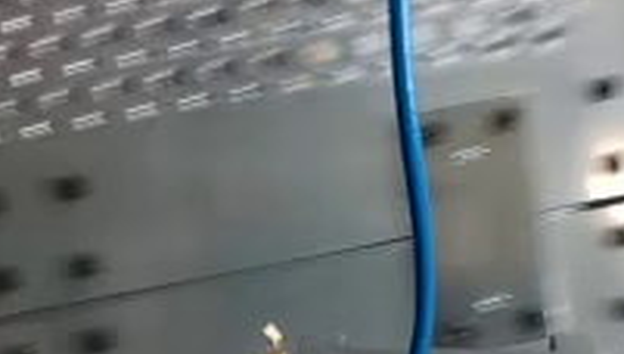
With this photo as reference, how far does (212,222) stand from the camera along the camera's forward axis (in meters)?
0.376

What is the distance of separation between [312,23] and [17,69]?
0.113 meters

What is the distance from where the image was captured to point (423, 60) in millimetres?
373

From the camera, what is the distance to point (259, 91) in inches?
14.80

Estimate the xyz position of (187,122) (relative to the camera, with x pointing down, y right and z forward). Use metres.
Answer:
(-0.021, -0.048, 0.377)

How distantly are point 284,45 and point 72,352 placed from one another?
0.478 feet

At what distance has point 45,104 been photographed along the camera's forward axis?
380 millimetres

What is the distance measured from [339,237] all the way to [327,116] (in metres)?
0.048

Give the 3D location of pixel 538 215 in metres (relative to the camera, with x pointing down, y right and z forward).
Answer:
(0.015, 0.091, 0.369)

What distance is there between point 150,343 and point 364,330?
0.084 meters

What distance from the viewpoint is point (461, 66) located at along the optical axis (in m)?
0.372

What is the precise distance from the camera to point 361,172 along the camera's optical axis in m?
0.373

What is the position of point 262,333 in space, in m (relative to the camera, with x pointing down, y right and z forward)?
(0.063, -0.020, 0.374)

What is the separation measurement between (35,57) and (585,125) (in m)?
0.215

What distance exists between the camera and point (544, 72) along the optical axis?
0.371 meters

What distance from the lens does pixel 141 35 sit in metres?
0.378

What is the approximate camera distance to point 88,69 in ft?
1.245

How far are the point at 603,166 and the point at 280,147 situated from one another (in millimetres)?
130
